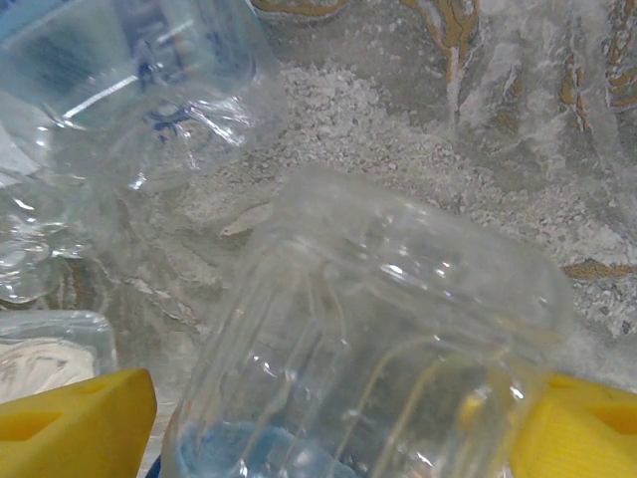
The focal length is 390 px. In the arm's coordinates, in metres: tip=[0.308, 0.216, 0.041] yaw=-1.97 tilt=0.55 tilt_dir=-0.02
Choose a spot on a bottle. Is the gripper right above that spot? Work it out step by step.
Bottle: at (385, 334)
Spot straight below the gripper: (338, 366)
Offset right in the image ~ 0.014 m
Offset up in the image ~ 0.009 m
Image right, in the arm's axes = (cos(yaw), sin(yaw)) = (cos(-1.97), sin(-1.97)) = (-0.389, -0.921)
Image up, in the arm's axes = (-sin(yaw), cos(yaw)) = (0.921, -0.389)
Move = offset right * image right + offset up * image up = 0.014 * (-0.389, -0.921) + 0.009 * (0.921, -0.389) = (0.003, -0.016) m
Goal = tip + move = (0.308, 0.216) + (0.003, -0.016) = (0.311, 0.200) m
Length of the move = sqrt(0.003**2 + (-0.016)**2) = 0.016 m
Lined up (within 0.02 m)? 0.016 < 0.02, so yes
